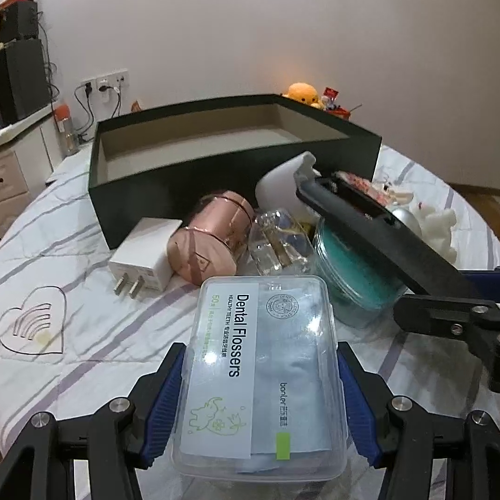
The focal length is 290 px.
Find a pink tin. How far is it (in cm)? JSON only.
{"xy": [213, 242], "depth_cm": 16.0}
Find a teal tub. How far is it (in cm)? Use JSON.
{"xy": [358, 279], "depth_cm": 15.2}
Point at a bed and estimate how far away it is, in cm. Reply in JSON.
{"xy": [55, 256], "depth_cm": 19.6}
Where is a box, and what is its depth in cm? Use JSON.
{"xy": [218, 177], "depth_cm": 21.3}
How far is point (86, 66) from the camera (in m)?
0.922
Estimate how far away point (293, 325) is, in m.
0.113
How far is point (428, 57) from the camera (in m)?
1.143
